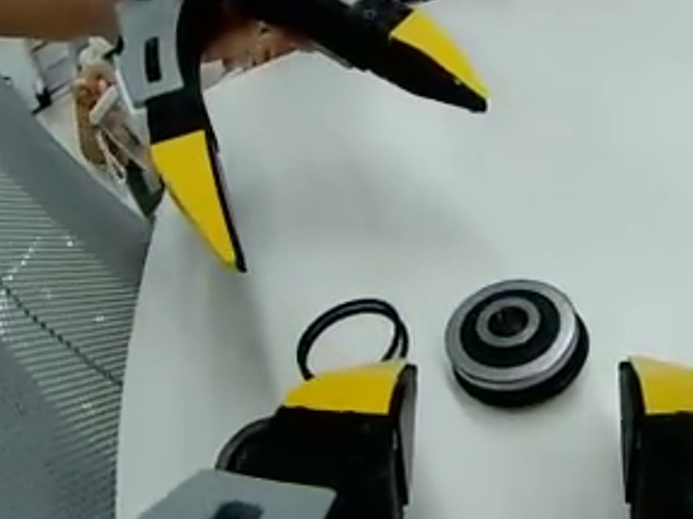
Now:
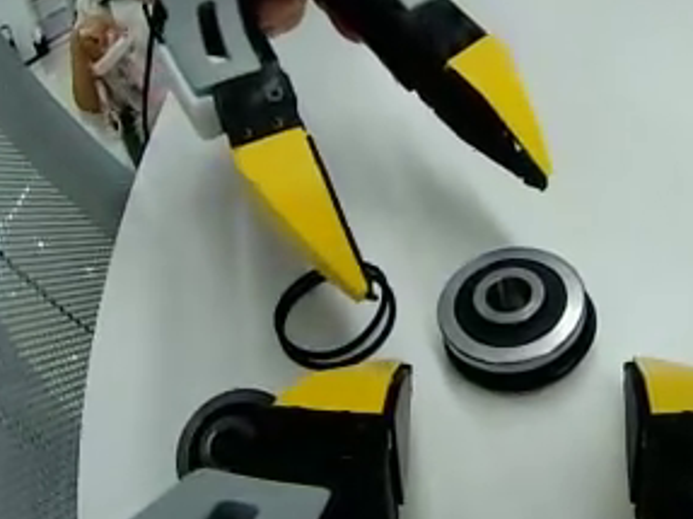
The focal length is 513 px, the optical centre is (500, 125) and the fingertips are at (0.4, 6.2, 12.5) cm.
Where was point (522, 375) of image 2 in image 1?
[521, 392]
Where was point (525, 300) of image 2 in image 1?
[522, 326]
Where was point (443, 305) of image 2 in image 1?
[449, 333]
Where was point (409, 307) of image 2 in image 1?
[419, 336]
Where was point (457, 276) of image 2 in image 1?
[462, 307]
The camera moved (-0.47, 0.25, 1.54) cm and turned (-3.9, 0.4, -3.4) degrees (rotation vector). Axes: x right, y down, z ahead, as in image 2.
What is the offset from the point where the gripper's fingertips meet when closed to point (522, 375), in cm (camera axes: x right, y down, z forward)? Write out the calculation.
Match in image 1: (521, 392)
Lens distortion: too large to triangulate
Estimated depth ≈ 12.3 cm
Right of the camera ≈ 0.6 cm
Down from the camera ≈ 6.5 cm
Offset = (right, down, depth) − fingertips = (0.6, 6.5, 12.3) − (0.4, 6.2, 12.5) = (0.2, 0.3, -0.2) cm
Would the fingertips close on that exact spot? yes
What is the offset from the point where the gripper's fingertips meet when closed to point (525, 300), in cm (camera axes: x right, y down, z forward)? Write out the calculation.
Match in image 1: (522, 326)
Lens distortion: small
Corrected for the turn = (522, 326) rotated by (3.9, -0.4, 3.4) degrees = (507, 288)
Disparity in x = 507 − 525 = -18 px
Pixels from centre = 507 − 500 = 7 px
Depth = (focal length × move right − pixels from centre × move ahead) / disparity = (513 × (-0.47) − 7 × 1.54) / (-18) = (-241.11 − 10.78) / (-18) = -251.89 / (-18) = 14.0 cm
Right of the camera ≈ 0.7 cm
Down from the camera ≈ 5.0 cm
Offset = (right, down, depth) − fingertips = (0.7, 5.0, 14.0) − (0.4, 6.2, 12.5) = (0.3, -1.2, 1.5) cm
Would the fingertips close on that exact spot? maybe
